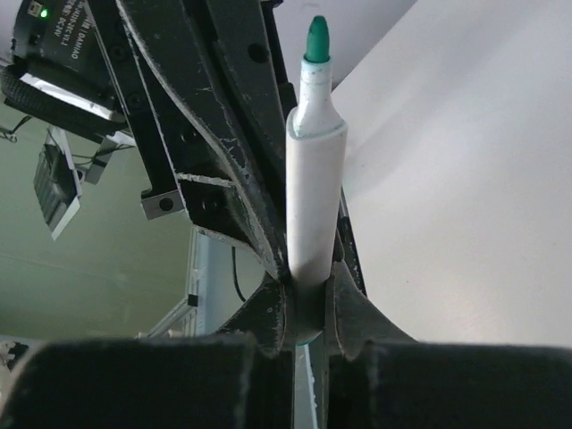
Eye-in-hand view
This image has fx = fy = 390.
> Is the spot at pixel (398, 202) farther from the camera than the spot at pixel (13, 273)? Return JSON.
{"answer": false}
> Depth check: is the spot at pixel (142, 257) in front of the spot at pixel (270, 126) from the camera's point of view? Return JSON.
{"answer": false}
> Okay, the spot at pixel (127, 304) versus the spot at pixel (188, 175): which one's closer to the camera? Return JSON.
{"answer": "spot at pixel (188, 175)"}
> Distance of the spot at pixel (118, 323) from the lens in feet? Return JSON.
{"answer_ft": 6.4}
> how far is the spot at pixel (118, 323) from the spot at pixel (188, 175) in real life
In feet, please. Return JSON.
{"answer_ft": 6.6}
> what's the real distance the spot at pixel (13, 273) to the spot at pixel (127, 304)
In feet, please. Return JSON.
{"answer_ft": 1.5}
